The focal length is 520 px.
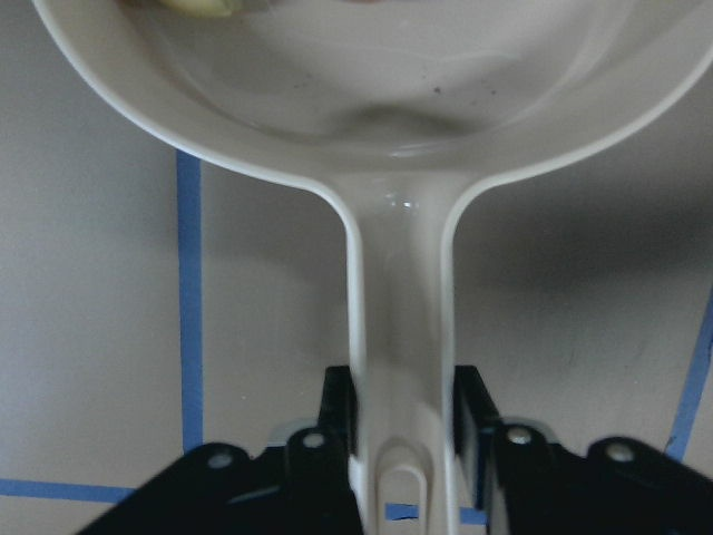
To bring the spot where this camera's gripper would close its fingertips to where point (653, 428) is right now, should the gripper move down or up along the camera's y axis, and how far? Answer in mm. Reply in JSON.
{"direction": "down", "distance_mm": 40}

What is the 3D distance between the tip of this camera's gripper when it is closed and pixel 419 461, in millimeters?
20

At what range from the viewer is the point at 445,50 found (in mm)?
196

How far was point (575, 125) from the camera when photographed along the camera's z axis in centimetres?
16.8

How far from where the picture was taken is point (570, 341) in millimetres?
240

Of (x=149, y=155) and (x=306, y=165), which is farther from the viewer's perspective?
(x=149, y=155)

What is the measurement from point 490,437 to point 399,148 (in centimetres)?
12.3

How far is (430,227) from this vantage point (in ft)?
0.51

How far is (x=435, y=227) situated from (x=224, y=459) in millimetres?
85

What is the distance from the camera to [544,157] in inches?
5.90

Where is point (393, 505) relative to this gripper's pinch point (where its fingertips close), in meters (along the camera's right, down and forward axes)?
(0.002, 0.073, 0.083)

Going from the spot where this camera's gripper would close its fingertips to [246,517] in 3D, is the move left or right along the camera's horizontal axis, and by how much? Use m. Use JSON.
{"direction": "left", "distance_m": 0.034}

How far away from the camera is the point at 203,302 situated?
23.2 centimetres

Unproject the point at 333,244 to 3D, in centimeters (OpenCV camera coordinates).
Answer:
(-1.4, -0.9, 22.6)

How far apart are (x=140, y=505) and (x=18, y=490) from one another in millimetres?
225

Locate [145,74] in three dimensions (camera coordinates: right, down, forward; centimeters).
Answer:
(-7.3, -6.4, 17.2)

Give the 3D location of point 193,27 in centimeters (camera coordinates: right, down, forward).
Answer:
(-6.2, -8.6, 18.8)

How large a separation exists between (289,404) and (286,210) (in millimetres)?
92

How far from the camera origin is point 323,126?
19.9 centimetres

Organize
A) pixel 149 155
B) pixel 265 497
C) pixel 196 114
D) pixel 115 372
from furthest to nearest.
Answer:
pixel 115 372 > pixel 149 155 > pixel 196 114 > pixel 265 497

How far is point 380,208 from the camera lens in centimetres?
15.8

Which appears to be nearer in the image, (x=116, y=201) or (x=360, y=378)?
(x=360, y=378)

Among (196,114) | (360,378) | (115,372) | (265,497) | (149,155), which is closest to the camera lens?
(265,497)

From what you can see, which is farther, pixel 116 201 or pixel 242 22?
pixel 116 201

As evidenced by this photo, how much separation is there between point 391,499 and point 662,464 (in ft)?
0.53

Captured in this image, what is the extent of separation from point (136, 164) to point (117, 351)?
0.283 ft

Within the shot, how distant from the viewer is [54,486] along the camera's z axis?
25.7 cm
